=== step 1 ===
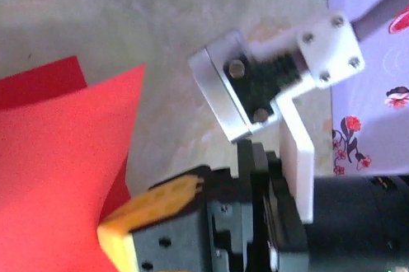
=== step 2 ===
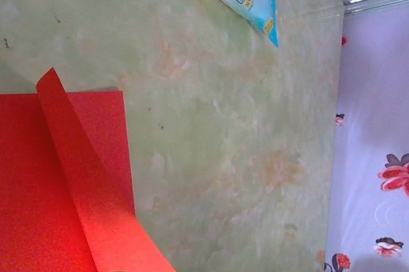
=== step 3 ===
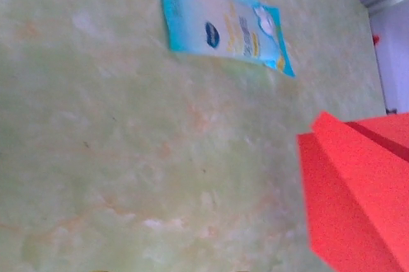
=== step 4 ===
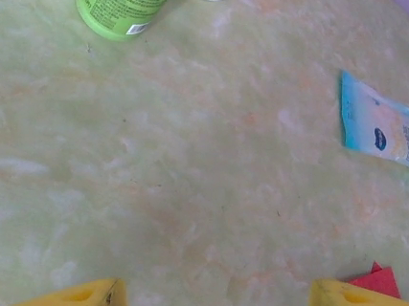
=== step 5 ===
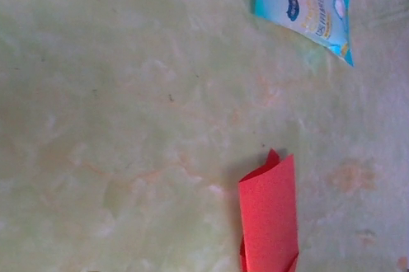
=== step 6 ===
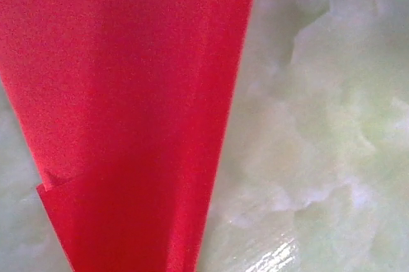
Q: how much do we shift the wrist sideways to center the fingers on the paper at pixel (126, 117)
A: Left by 0.5 inches.
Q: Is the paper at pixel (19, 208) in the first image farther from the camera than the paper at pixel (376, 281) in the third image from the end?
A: No.
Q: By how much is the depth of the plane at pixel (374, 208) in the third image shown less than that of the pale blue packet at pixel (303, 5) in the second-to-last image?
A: 2.6 inches.
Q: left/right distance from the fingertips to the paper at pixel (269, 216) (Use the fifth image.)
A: Right by 3.1 inches.
